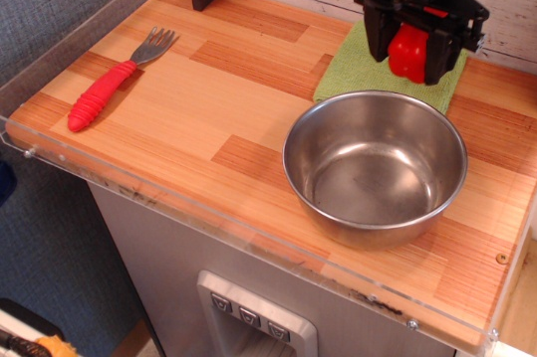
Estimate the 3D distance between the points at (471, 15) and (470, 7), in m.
0.009
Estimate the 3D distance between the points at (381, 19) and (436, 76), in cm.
5.6
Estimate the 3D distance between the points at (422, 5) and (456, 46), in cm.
3.8
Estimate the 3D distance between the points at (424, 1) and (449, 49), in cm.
3.6
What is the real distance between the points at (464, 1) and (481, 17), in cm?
1.9
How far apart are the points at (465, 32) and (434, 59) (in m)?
0.028
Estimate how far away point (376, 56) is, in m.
0.454
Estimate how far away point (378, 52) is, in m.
0.450
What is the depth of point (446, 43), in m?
0.398
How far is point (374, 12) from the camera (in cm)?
42.5
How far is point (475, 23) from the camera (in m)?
0.387
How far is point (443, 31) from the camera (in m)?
0.396
